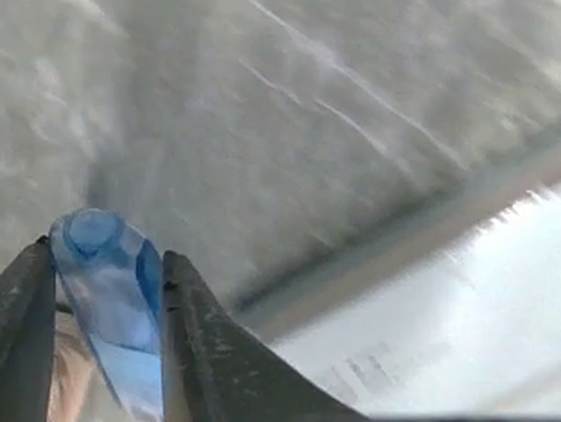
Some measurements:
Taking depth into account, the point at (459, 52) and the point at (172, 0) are 6.3 centimeters apart.
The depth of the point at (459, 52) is 17.4 centimeters.
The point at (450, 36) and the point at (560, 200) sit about 4.2 centimeters from each other.
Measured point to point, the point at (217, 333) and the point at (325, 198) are 9.2 centimeters apart.
